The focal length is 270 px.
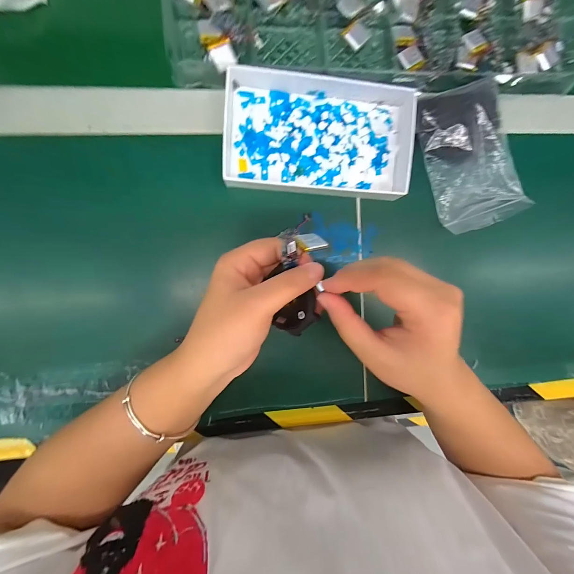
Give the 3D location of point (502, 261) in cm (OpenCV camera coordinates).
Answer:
(33.4, -3.9, 41.7)

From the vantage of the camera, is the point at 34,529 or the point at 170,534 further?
the point at 34,529

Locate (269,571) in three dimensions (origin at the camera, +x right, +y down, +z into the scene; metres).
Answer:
(-0.010, 0.156, 0.148)

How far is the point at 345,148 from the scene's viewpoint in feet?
0.89

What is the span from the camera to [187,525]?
0.520 feet

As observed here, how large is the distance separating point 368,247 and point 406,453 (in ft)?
0.62

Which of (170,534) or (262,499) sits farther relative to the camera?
(262,499)

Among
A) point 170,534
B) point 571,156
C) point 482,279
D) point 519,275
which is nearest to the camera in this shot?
point 170,534

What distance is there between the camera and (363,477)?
0.625ft

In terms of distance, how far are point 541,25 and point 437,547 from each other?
49.1cm

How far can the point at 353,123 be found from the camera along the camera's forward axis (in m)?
0.27

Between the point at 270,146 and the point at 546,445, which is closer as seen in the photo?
the point at 270,146

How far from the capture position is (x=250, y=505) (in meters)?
0.17

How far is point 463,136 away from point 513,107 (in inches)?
23.29

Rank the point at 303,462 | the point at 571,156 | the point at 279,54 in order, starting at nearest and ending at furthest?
1. the point at 303,462
2. the point at 279,54
3. the point at 571,156

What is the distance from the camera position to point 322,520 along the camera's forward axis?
17.1cm

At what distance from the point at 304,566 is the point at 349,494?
1.85 inches

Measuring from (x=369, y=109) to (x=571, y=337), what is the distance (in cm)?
38.4

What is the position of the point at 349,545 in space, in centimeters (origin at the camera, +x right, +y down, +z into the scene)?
(3.7, 15.2, 15.9)

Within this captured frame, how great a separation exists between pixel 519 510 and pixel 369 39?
1.396 ft

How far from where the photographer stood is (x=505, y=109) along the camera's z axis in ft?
2.14

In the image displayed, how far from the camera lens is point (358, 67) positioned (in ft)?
0.91

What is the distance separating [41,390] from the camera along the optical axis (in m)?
0.26
